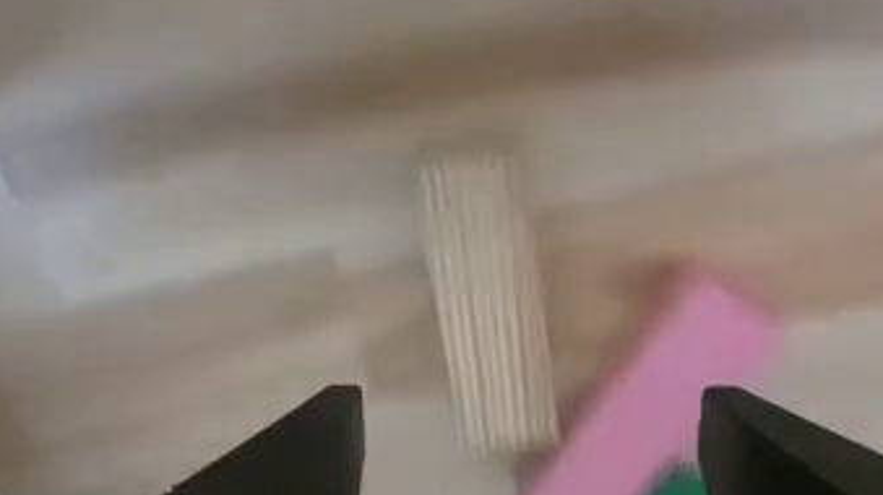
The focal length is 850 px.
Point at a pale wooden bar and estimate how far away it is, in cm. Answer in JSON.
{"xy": [485, 303], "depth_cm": 20.3}
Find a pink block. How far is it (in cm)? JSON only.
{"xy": [652, 407], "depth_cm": 20.8}
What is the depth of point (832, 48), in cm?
17.9
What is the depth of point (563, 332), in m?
0.207
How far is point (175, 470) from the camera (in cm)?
22.6
